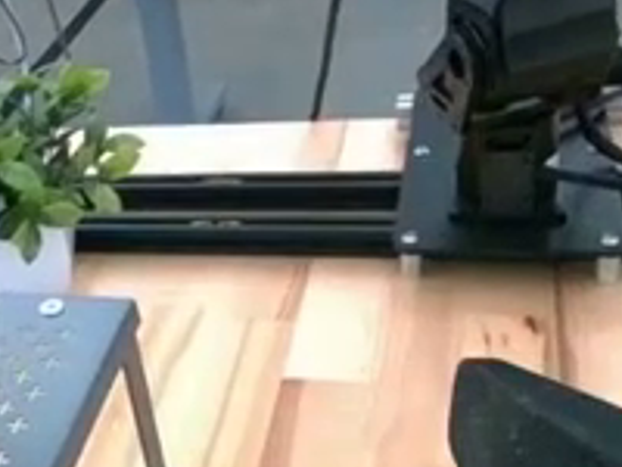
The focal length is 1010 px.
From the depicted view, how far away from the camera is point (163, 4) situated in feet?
7.335

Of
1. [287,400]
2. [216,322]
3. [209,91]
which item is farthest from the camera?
[209,91]

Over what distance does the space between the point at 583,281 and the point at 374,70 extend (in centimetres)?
227.4

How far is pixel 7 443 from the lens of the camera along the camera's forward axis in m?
0.309

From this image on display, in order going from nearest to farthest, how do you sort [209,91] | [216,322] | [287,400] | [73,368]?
1. [73,368]
2. [287,400]
3. [216,322]
4. [209,91]

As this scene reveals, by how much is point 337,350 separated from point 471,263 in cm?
10.8

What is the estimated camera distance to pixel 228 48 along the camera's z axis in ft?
10.016

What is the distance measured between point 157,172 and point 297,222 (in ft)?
0.461

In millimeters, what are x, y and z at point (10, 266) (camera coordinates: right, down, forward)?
(-181, 20, 591)

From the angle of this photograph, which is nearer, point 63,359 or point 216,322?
point 63,359

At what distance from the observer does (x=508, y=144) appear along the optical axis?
2.010 ft

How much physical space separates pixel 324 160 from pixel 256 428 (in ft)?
0.879

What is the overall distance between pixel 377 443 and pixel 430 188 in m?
0.205

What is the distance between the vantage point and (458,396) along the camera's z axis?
0.114 m

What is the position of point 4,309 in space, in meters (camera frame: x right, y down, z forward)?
(-0.115, 0.029, 0.368)

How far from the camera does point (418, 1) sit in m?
3.201

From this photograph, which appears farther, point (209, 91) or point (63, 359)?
point (209, 91)

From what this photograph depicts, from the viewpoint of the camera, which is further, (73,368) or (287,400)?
(287,400)

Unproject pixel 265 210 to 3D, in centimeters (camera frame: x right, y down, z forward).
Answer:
(-3.3, -1.6, 69.1)

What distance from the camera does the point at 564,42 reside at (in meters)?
0.569

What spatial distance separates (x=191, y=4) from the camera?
3.381 meters

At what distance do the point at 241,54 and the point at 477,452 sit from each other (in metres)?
2.953

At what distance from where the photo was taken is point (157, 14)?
225.4cm
